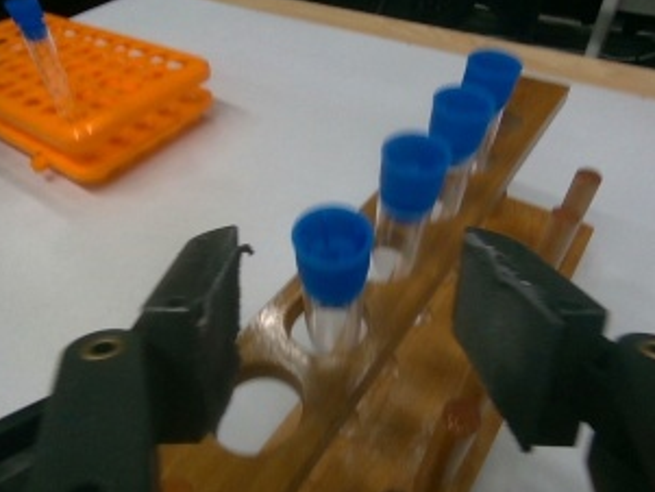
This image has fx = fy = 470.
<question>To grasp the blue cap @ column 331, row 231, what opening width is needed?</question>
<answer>Roughly 13 millimeters.</answer>
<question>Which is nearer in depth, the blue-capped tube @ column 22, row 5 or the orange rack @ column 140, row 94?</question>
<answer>the blue-capped tube</answer>
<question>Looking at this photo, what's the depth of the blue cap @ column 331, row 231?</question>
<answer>Close to 87 millimeters.</answer>
